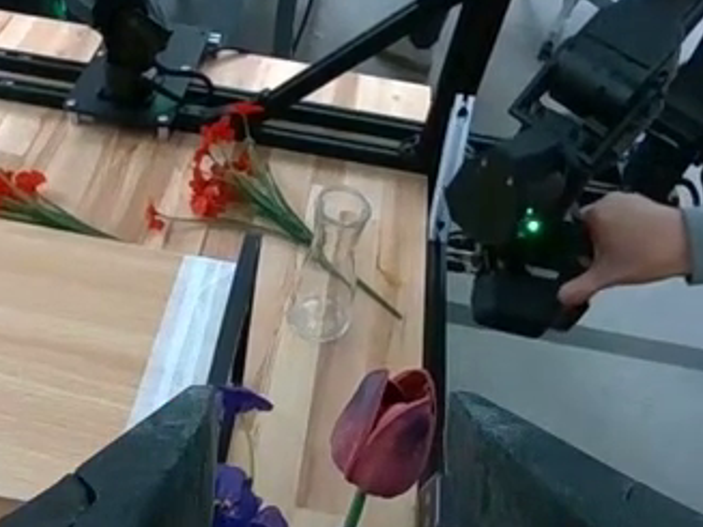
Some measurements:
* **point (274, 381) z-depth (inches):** 24
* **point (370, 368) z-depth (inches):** 25
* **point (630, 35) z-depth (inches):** 18
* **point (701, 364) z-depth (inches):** 74
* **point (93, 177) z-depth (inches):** 29
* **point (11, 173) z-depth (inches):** 26
